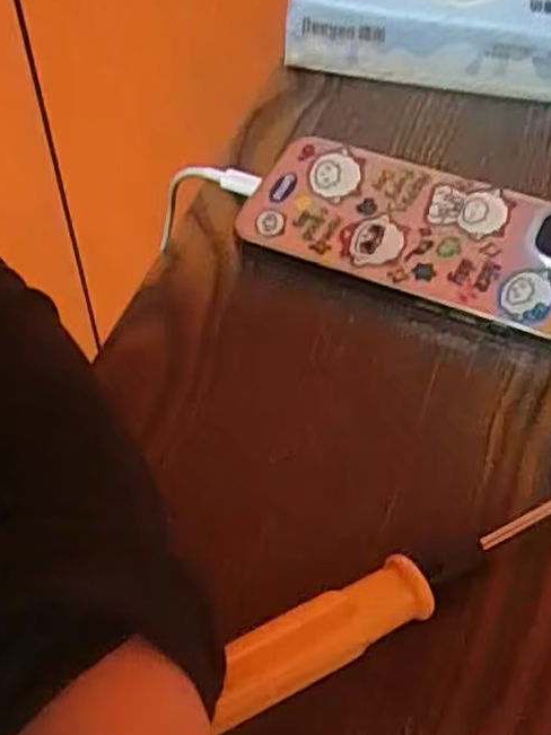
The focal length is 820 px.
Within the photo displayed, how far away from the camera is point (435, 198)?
1.109 feet

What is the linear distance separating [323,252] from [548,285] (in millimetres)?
83

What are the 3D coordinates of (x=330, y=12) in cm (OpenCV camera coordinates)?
(2.3, -15.2, 38.5)

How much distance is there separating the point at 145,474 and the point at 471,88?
0.23 m

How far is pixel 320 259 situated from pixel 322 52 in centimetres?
11.9

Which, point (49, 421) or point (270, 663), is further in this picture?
point (49, 421)

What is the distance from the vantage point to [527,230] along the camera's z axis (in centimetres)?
32.8

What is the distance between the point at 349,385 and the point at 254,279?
0.06 metres

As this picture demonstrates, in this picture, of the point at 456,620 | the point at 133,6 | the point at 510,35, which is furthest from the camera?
the point at 510,35

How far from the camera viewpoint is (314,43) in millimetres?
392

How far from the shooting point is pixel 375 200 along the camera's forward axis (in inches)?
13.38

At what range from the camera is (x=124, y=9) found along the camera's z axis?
0.702 ft

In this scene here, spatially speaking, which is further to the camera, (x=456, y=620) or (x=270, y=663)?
(x=456, y=620)

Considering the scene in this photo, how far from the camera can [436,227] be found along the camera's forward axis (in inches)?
13.07

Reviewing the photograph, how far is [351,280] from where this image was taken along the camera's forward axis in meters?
0.32

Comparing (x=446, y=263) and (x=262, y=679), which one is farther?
(x=446, y=263)

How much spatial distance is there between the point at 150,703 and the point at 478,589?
0.12m

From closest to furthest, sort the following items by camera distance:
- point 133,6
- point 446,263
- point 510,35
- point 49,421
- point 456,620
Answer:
point 133,6, point 456,620, point 49,421, point 446,263, point 510,35

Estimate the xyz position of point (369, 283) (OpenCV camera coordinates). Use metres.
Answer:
(0.035, -0.030, 0.322)

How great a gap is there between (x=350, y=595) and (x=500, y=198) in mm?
183

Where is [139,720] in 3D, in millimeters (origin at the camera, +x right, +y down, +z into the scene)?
(-29, 75, 166)

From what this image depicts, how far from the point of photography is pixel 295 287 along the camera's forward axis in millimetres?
331

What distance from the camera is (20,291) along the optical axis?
257 millimetres
